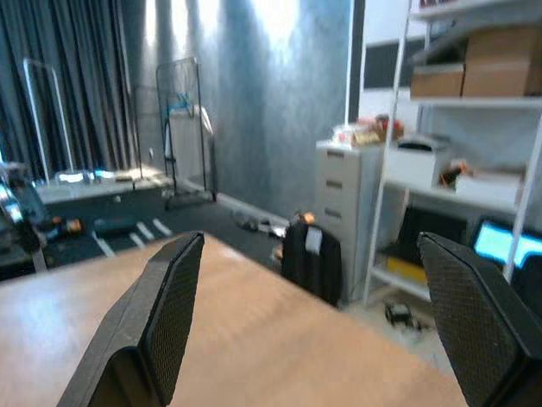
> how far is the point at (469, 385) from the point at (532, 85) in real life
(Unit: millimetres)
1373 millimetres
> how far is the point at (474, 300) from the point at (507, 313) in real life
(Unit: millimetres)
9 millimetres
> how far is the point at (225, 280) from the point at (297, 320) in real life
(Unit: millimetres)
144 millimetres
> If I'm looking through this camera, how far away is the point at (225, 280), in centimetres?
52.7 centimetres
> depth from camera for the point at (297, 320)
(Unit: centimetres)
42.7 centimetres
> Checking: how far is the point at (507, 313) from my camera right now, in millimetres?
69 millimetres
